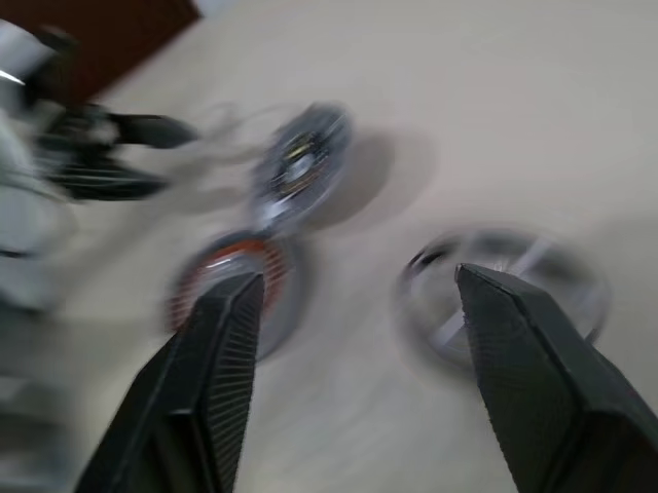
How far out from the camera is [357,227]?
0.846 feet

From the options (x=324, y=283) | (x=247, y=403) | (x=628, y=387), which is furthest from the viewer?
(x=324, y=283)

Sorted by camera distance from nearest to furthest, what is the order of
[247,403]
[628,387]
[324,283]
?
[628,387], [247,403], [324,283]

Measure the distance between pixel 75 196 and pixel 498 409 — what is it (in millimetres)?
328

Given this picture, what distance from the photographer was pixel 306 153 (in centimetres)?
26.8

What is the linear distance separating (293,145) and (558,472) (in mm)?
248

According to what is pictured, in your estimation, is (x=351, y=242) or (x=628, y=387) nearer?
(x=628, y=387)

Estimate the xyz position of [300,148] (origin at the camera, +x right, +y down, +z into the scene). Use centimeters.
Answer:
(-1.6, -6.6, 27.5)

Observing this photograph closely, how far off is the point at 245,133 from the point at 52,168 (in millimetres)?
173

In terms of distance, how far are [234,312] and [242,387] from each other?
0.048ft

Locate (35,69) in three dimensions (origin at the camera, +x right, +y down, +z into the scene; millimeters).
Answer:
(-207, -127, 288)

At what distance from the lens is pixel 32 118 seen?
284 mm

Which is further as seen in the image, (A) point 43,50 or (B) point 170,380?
(A) point 43,50

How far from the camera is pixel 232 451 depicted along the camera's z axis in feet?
0.233

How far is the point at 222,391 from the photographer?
0.066 metres

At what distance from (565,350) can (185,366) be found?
0.060 metres

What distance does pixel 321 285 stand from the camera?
0.808 ft

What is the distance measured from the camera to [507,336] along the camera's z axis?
0.076 m

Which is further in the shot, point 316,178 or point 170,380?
point 316,178

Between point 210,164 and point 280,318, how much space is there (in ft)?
0.719

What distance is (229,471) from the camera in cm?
6.9

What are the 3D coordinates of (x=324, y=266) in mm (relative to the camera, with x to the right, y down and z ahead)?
(0, 13, 253)

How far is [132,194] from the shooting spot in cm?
30.6
